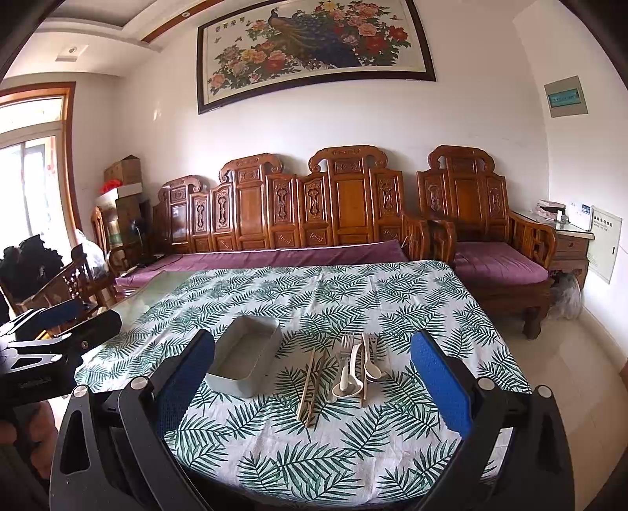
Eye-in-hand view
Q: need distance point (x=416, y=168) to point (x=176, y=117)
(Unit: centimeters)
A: 198.8
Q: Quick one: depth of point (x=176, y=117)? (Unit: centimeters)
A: 157.2
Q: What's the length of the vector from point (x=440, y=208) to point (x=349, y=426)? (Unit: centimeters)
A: 145.7
